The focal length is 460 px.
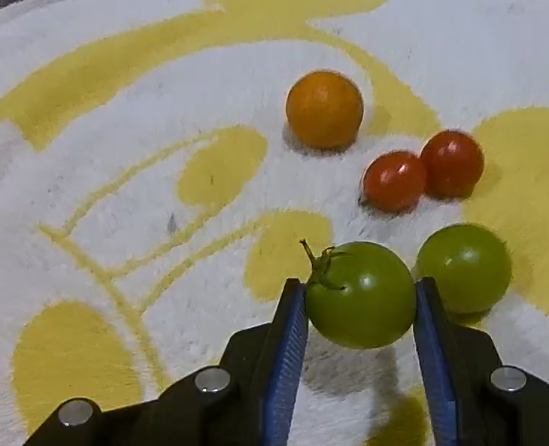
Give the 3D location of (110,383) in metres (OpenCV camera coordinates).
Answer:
(-0.063, 0.061, 0.160)

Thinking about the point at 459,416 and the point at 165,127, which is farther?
the point at 165,127

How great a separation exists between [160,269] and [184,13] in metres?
0.22

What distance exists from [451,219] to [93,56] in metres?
0.26

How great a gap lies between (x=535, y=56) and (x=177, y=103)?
9.29 inches

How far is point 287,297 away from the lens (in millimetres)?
115

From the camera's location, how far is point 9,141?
0.799 ft

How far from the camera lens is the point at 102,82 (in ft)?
0.91

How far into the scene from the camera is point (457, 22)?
29.8cm

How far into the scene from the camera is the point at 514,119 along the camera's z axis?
0.23m

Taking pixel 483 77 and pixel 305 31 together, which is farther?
pixel 305 31

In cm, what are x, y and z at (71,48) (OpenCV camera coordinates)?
(-15.9, -12.4, 30.8)

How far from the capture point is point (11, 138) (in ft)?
0.80

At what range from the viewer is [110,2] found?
35.6 cm

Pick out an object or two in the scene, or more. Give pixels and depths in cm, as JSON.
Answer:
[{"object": "stem", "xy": [319, 265], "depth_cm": 11.7}]

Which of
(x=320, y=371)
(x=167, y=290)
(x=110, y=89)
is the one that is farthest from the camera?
(x=110, y=89)

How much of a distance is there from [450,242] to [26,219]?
0.643 feet

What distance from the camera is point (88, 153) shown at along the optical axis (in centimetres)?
23.9
